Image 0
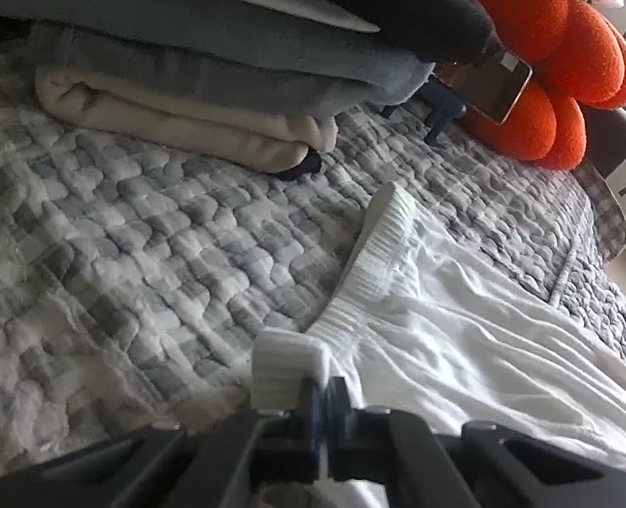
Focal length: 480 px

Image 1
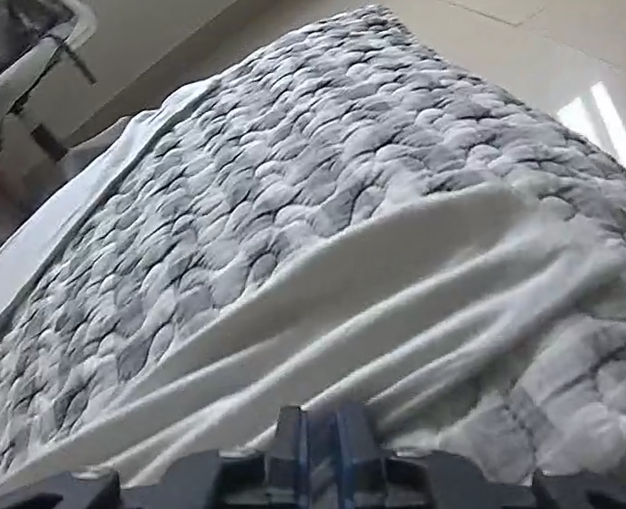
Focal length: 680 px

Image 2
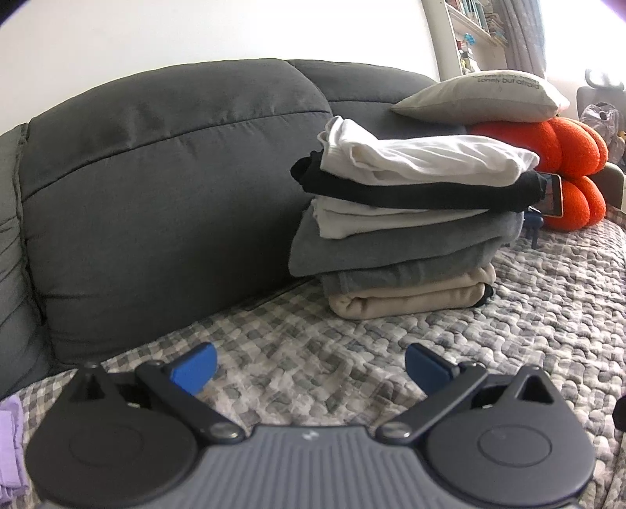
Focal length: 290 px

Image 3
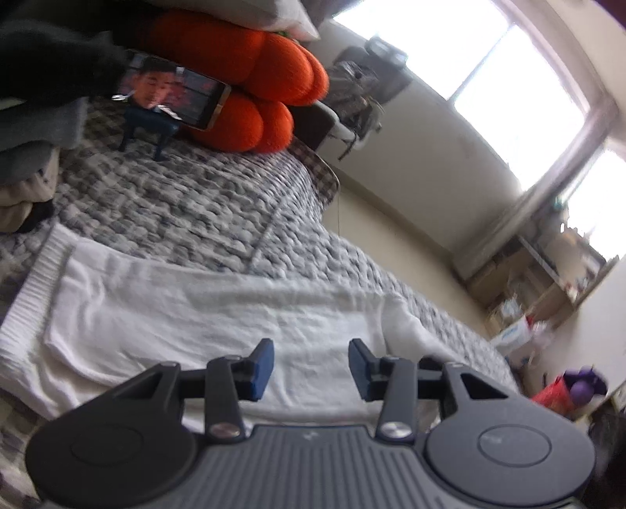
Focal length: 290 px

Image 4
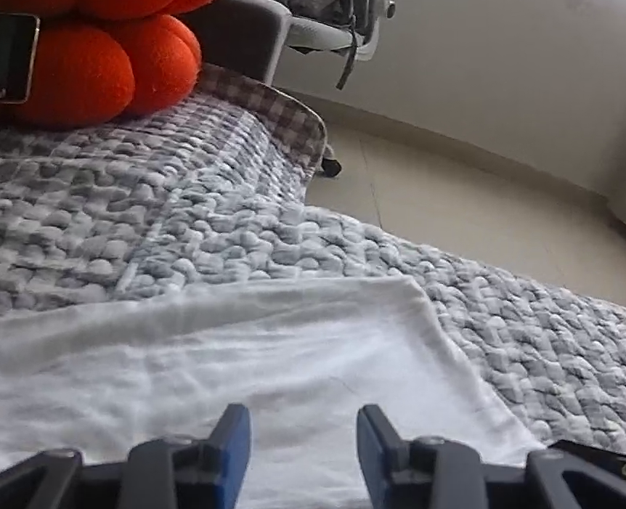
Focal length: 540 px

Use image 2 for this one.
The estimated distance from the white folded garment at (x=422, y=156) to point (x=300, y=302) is 23.3 centimetres.
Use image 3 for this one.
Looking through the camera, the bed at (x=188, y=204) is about 29.6 centimetres away.
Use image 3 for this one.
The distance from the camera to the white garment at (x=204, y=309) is 20.4 centimetres.
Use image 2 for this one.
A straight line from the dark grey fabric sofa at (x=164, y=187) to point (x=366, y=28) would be 96.1 centimetres long.
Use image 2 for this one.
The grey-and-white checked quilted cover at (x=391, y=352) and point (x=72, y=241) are 42.2 centimetres apart.
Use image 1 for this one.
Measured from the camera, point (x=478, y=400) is 14.2 centimetres away.
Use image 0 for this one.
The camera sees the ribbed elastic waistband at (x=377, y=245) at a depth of 28.9 centimetres.
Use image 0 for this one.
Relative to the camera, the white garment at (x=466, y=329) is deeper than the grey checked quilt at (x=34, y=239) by 7.7 centimetres.
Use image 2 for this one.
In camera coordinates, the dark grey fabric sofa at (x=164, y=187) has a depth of 34.8 centimetres.
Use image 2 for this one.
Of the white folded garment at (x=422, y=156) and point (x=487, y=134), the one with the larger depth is point (x=487, y=134).
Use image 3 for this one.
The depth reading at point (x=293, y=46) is 39.5 centimetres.
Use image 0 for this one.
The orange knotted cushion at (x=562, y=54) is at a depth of 48.2 centimetres.
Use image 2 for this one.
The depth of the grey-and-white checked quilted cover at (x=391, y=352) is 26.7 centimetres.
